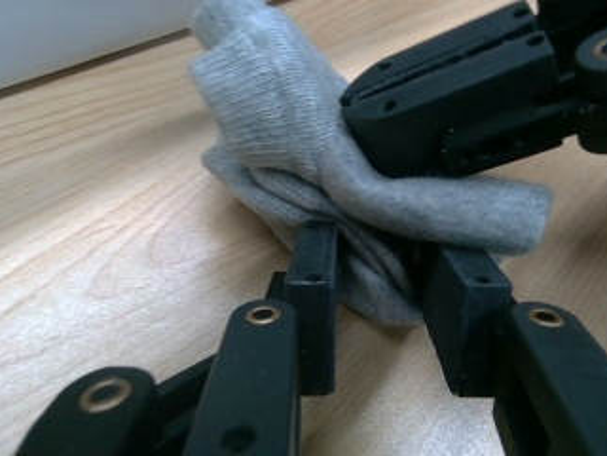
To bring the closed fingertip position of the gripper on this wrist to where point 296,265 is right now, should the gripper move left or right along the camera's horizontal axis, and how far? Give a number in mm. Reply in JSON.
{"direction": "left", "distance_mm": 21}

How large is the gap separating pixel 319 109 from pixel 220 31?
27mm

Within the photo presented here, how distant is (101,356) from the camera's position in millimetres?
95

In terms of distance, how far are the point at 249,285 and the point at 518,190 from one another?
0.069m

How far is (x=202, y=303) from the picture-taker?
0.344 ft

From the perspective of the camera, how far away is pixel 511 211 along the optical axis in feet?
0.229

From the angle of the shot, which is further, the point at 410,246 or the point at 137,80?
the point at 137,80

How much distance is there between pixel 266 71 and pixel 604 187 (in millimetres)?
154

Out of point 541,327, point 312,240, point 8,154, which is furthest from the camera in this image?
point 8,154

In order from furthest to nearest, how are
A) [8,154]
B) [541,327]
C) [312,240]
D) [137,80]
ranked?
[137,80]
[8,154]
[312,240]
[541,327]

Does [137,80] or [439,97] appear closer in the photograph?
[439,97]

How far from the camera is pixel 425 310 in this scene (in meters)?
0.083

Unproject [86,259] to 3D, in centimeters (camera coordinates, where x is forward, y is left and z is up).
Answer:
(10.6, 5.3, -0.8)

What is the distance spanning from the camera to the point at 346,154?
0.083 metres

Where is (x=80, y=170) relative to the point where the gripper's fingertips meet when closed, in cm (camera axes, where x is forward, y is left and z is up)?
(0.7, 8.1, 2.4)

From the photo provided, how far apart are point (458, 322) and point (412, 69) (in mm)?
50

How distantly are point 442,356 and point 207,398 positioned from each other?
0.044 metres

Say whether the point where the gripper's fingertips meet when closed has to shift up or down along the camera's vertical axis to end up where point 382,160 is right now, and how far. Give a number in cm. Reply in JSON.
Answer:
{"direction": "up", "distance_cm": 2.1}

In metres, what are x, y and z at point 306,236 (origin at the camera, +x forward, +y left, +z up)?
(0.083, -0.001, -0.002)

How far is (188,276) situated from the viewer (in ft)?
0.355

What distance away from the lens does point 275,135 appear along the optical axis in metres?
0.086

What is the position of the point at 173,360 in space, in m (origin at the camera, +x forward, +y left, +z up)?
(0.097, 0.029, -0.030)

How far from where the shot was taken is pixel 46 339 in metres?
0.095

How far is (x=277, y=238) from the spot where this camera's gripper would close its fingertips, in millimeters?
28

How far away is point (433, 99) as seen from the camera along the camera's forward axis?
0.235 ft

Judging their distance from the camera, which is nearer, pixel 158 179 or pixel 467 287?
pixel 467 287
